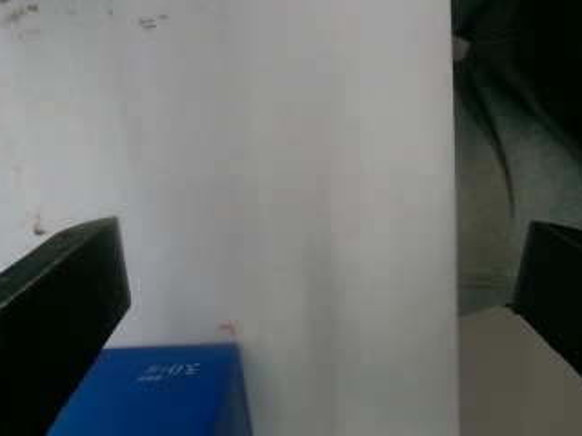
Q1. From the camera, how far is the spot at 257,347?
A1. 25.8cm

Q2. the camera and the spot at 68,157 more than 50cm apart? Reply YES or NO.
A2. NO

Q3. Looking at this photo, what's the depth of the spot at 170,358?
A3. 24.3cm

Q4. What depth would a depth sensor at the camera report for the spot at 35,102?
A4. 22.7cm

